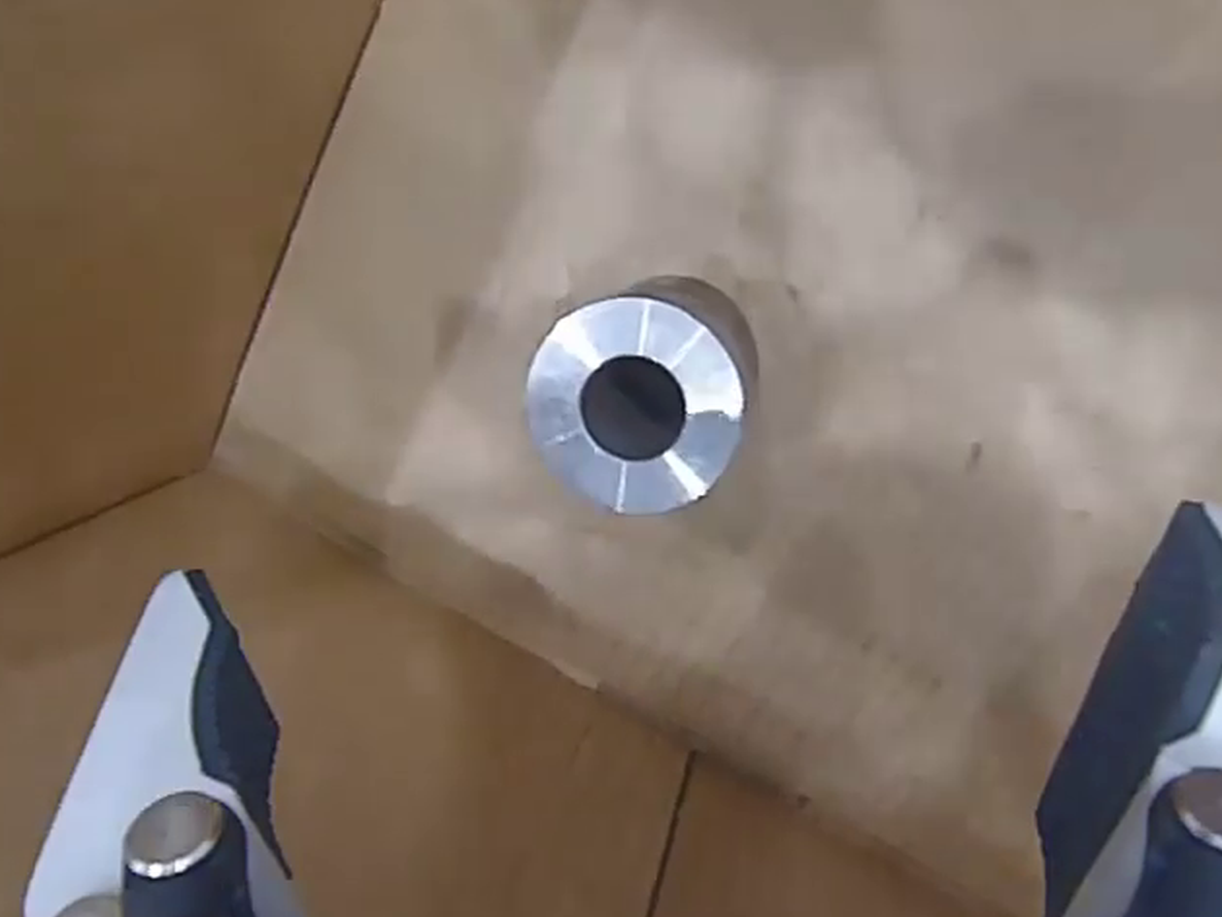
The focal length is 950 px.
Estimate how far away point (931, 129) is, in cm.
19.4
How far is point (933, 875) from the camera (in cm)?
24.9
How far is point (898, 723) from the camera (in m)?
0.238
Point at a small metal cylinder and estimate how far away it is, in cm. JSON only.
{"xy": [640, 405], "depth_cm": 17.4}
